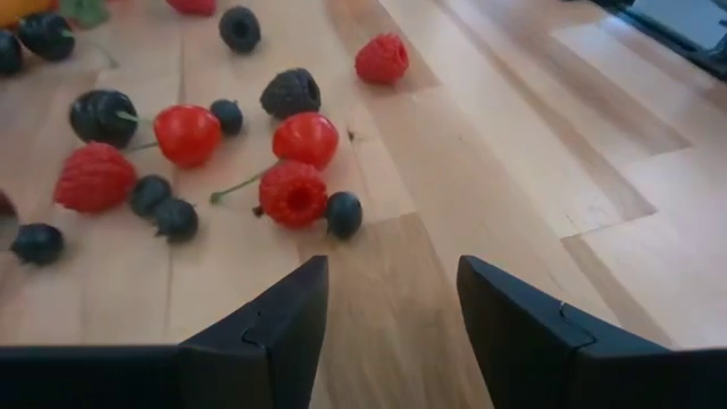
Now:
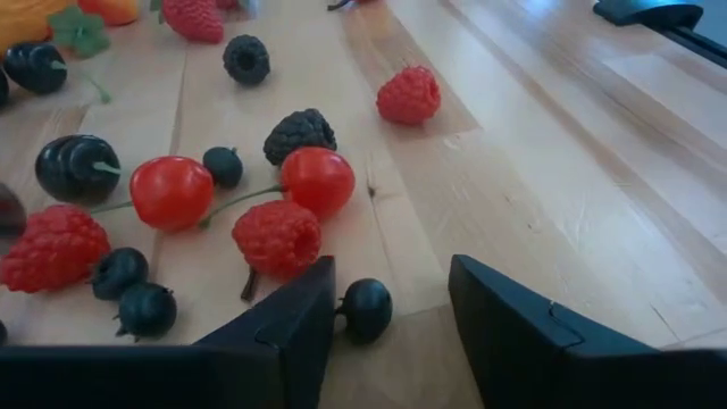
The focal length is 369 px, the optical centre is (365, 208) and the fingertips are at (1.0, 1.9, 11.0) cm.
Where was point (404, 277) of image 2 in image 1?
[379, 201]
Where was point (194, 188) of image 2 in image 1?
[206, 130]
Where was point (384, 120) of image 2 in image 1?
[361, 80]
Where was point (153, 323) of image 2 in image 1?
[183, 228]
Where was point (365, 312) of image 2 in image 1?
[340, 214]
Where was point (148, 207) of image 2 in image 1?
[169, 145]
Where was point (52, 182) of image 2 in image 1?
[85, 127]
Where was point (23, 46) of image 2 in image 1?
[34, 16]
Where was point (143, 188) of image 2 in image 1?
[164, 129]
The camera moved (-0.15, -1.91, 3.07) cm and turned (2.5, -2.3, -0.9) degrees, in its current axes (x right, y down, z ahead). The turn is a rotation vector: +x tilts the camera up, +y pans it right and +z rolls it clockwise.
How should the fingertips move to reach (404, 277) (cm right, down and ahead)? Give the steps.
Match in image 1: (379, 201)
Lens distortion: small
Corrected for the turn = (379, 201) rotated by (-2.5, 2.3, 0.9) degrees = (394, 217)
Shift in y = 217 − 277 = -60 px
Pixels from centre = 217 − 208 = 9 px
Depth = (focal length × move down − pixels from centre × move ahead) / shift = (369 × (-1.91) − 9 × 3.07) / (-60) = (-704.79 − 27.63) / (-60) = -732.42 / (-60) = 12.2 cm
Right of the camera = (x − centre x) × depth / focal length = (404 − 365) × 12.2 / 369 = 1.3 cm
Down from the camera = (y − centre y) × depth / focal length = (277 − 208) × 12.2 / 369 = 2.3 cm
Offset = (right, down, depth) − fingertips = (1.3, 2.3, 12.2) − (1.0, 1.9, 11.0) = (0.3, 0.4, 1.2) cm
Would the fingertips close on that exact spot? maybe
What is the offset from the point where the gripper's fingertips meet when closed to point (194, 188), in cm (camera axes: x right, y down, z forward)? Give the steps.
Match in image 1: (206, 130)
Lens distortion: small
Corrected for the turn = (206, 130) rotated by (-2.5, 2.3, 0.9) degrees = (226, 145)
Shift in y = 145 − 188 = -43 px
Pixels from centre = 145 − 208 = -63 px
Depth = (focal length × move down − pixels from centre × move ahead) / shift = (369 × (-1.91) − (-63) × 3.07) / (-43) = (-704.79 − (-193.41)) / (-43) = -511.38 / (-43) = 11.9 cm
Right of the camera = (x − centre x) × depth / focal length = (194 − 365) × 11.9 / 369 = -5.5 cm
Down from the camera = (y − centre y) × depth / focal length = (188 − 208) × 11.9 / 369 = -0.6 cm
Offset = (right, down, depth) − fingertips = (-5.5, -0.6, 11.9) − (1.0, 1.9, 11.0) = (-6.5, -2.5, 0.9) cm
Would the fingertips close on that exact spot? no
